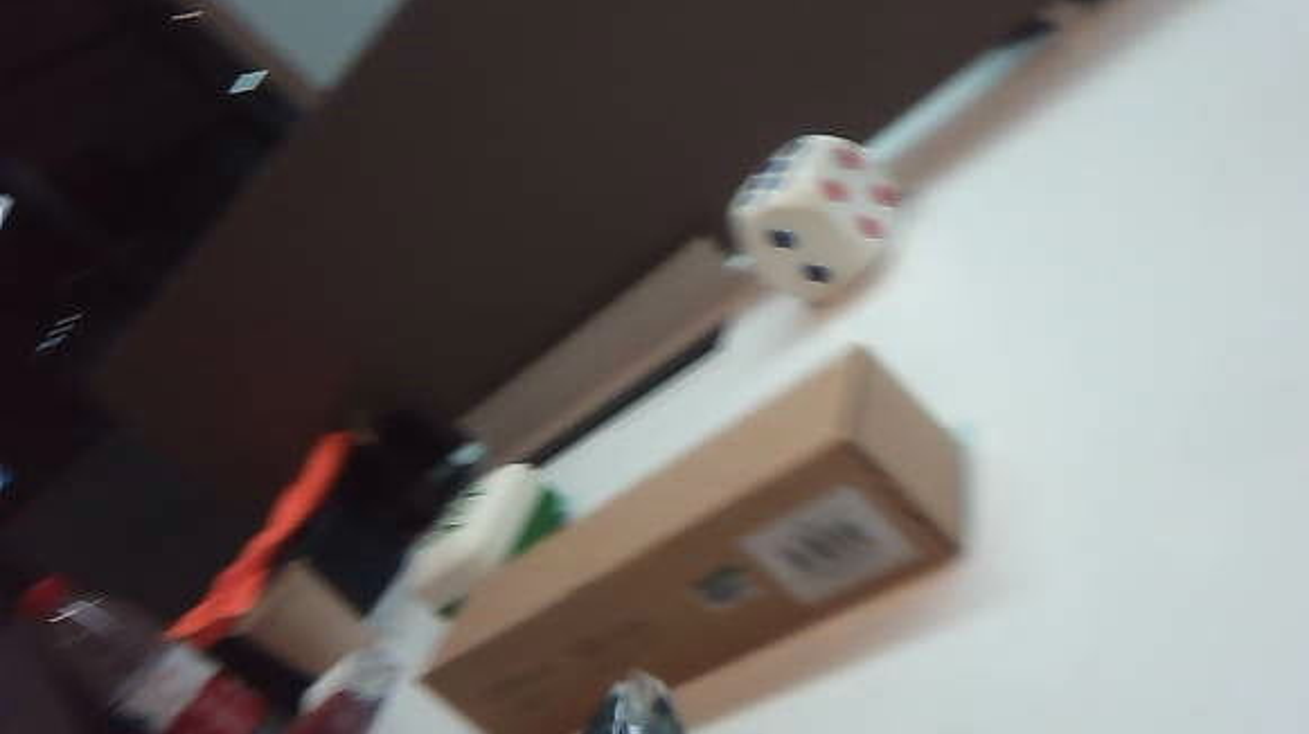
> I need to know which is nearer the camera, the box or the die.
box
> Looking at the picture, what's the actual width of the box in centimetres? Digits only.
9.0
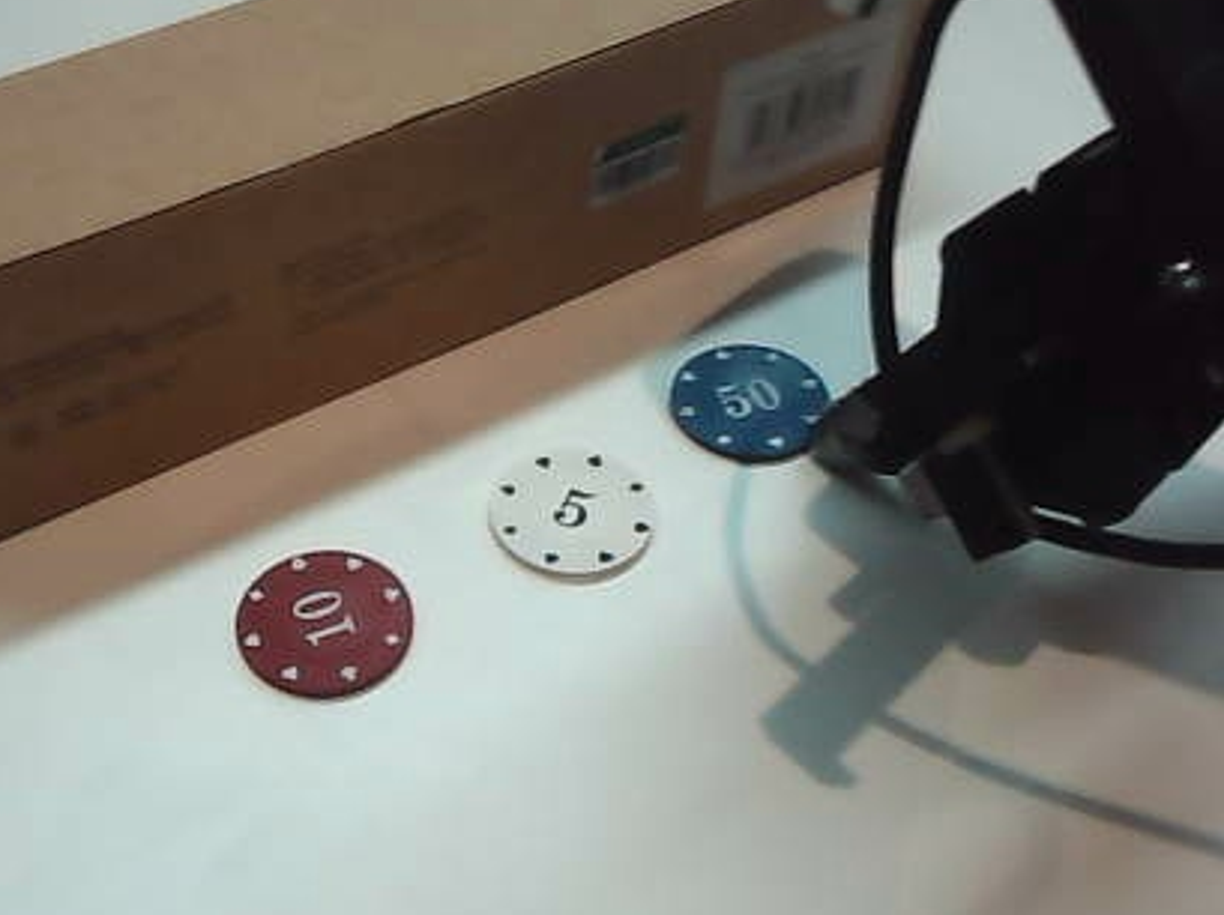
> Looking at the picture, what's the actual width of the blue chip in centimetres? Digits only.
3.6
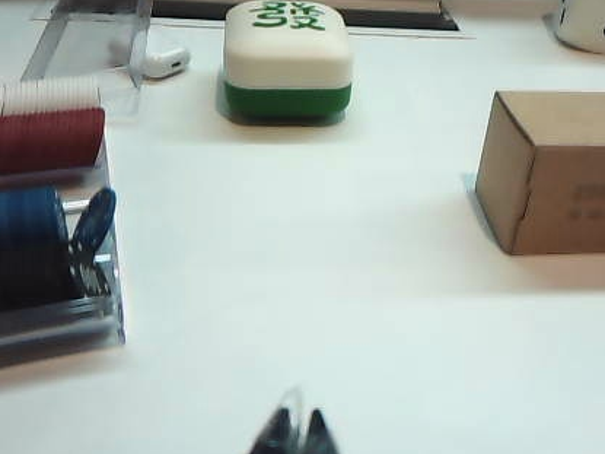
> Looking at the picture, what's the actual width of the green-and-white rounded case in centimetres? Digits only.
8.2
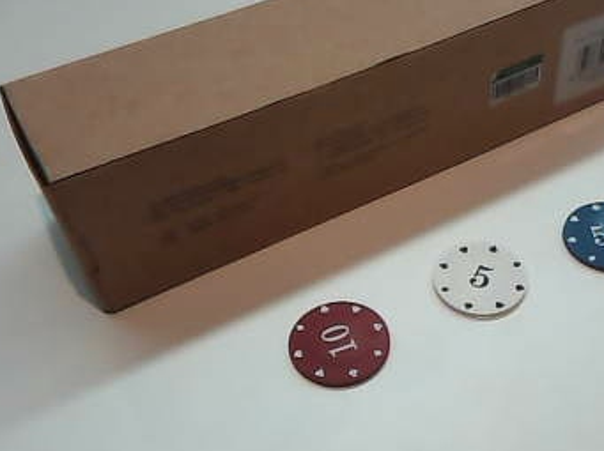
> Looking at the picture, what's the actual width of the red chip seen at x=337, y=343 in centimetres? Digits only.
3.8
